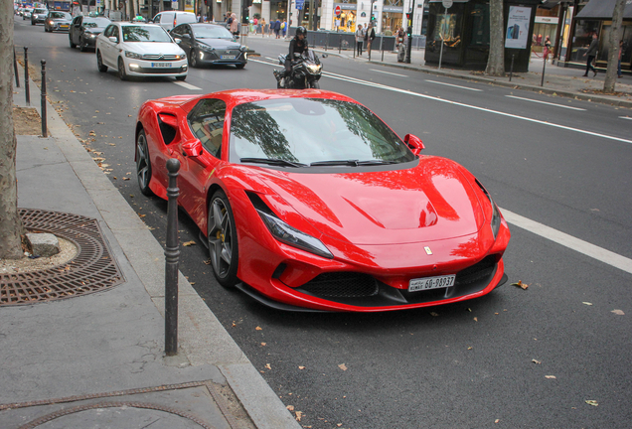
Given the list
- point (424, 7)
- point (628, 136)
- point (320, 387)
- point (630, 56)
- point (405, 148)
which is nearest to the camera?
point (320, 387)

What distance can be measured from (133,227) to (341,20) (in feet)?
204

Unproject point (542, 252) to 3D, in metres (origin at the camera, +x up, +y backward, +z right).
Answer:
(-0.34, -5.56, 2.02)

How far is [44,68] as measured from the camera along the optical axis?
9.34 meters

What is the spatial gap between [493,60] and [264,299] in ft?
79.6

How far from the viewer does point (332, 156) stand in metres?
4.88

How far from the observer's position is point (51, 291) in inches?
164

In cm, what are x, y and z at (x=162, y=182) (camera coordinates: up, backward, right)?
(32, -617, -152)

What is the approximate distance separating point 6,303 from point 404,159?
3134 millimetres

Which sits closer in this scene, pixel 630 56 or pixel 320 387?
pixel 320 387

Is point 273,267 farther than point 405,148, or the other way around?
point 405,148

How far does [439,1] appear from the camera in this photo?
30.7 m

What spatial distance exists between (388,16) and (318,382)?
64621 millimetres

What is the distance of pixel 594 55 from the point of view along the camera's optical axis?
2720 cm

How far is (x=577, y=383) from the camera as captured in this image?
11.3 feet

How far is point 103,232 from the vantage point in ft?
17.6

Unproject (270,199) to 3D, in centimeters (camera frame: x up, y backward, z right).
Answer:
(10, -412, -30)

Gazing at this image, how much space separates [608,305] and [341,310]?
80.8 inches

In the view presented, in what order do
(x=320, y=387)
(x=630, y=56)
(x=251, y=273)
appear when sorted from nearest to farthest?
(x=320, y=387) → (x=251, y=273) → (x=630, y=56)

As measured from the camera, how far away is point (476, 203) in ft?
14.9

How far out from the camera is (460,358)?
3.68 meters

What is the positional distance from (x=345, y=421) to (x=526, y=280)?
97.2 inches

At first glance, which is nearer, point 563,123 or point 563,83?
point 563,123
